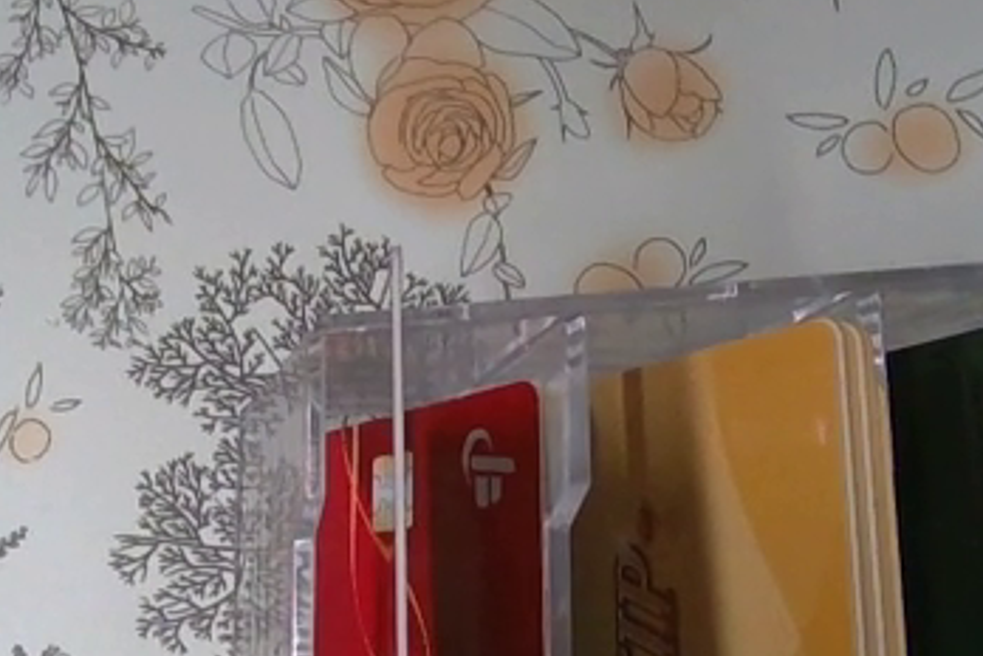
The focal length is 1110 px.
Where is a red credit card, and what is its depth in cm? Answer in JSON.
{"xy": [473, 518], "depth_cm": 14.2}
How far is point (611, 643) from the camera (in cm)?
13.9
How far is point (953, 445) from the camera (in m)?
0.124
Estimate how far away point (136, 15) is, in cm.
20.4
